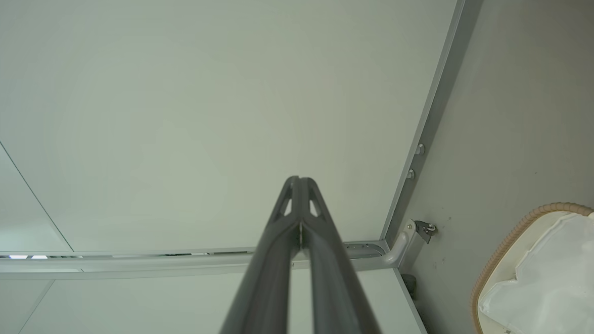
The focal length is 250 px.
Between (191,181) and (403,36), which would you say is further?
(191,181)

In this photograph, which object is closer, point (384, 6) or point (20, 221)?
point (384, 6)

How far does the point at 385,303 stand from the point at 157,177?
766 millimetres

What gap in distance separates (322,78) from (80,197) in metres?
0.780

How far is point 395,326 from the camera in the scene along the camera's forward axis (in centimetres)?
69.1

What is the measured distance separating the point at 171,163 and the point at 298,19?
0.495 m

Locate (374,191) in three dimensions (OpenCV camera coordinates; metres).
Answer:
(0.257, 0.080, 0.823)

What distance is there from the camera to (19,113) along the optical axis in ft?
1.809

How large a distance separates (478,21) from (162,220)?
103.9 cm

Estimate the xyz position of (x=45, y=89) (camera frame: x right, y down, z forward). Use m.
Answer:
(-0.580, -0.179, 0.533)

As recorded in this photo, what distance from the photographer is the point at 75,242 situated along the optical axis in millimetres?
817

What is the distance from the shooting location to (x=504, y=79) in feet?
1.675

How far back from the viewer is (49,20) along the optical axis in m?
0.463

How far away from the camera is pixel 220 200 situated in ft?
2.552

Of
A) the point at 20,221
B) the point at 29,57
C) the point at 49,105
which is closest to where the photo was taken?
the point at 29,57

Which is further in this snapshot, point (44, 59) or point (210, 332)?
point (210, 332)

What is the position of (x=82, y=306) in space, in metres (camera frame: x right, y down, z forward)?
(-0.604, 0.395, 0.662)

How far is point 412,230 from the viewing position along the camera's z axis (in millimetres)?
749

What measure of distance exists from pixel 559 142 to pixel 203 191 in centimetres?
81.2

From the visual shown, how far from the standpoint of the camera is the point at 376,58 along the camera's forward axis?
0.588 metres

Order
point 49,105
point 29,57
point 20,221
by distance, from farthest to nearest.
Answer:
point 20,221 > point 49,105 > point 29,57

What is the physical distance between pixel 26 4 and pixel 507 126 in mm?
1010

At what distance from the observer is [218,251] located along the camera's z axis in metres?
0.891
